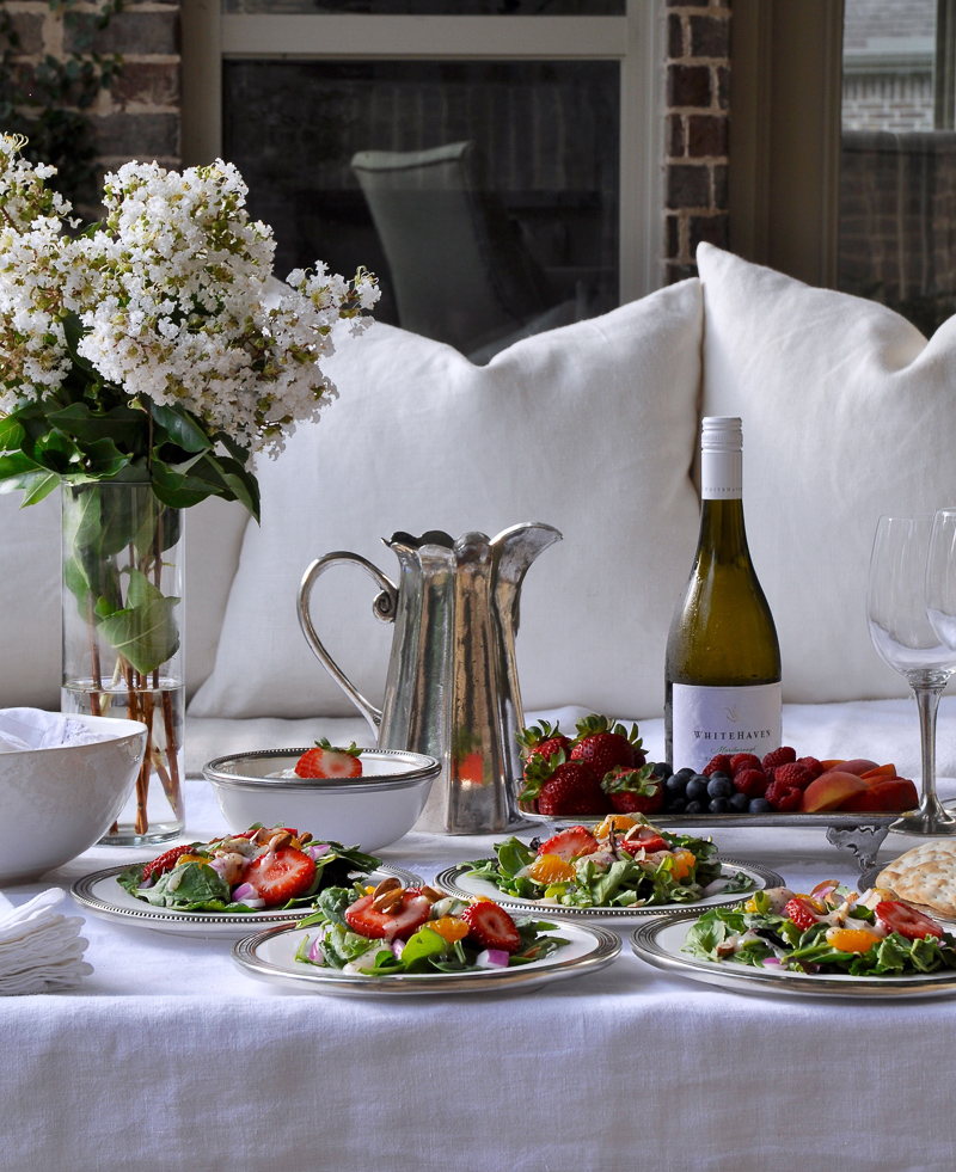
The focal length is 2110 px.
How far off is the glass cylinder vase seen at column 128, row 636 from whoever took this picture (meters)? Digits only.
1.389
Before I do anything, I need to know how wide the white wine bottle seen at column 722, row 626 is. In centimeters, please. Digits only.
7.8
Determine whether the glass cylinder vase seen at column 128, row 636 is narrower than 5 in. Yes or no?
Yes.
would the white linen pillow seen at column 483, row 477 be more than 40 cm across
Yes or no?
Yes.
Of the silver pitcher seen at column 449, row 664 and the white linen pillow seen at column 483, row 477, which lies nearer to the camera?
silver pitcher
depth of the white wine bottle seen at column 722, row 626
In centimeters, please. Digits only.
159.9
